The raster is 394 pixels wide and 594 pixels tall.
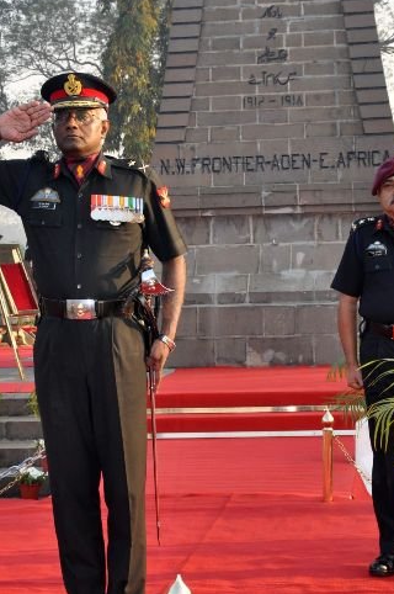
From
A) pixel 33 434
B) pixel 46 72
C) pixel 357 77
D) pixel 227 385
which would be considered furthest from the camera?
pixel 46 72

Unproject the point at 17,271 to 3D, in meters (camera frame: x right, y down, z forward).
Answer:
(-1.89, -0.27, 12.19)

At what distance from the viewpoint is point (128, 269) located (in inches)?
173

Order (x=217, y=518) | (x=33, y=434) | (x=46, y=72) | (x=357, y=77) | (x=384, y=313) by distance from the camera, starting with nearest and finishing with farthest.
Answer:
(x=384, y=313) → (x=217, y=518) → (x=33, y=434) → (x=357, y=77) → (x=46, y=72)

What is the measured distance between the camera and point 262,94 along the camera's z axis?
44.7 ft

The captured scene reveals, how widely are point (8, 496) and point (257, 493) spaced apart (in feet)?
6.06

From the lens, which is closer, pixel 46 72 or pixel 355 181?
pixel 355 181

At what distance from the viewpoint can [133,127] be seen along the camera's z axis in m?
31.9

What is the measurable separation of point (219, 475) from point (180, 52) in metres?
6.89

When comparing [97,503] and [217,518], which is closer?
[97,503]

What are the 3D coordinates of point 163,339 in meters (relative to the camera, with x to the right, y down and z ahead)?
(-0.13, 0.16, 4.48)

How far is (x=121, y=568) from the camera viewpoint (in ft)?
13.9

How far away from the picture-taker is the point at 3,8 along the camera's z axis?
44857 mm

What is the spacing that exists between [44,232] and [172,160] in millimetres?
9548

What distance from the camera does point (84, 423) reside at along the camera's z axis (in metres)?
4.31

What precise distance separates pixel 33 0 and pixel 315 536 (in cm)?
4059

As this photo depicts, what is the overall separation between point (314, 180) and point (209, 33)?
216 centimetres

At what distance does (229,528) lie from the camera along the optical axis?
6.50 m

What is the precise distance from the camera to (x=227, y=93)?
13.7m

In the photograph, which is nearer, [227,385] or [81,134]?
[81,134]

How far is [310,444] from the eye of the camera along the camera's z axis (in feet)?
31.4

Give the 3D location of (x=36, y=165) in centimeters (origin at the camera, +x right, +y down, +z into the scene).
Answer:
(-62, -51, 444)

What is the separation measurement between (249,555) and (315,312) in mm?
7739
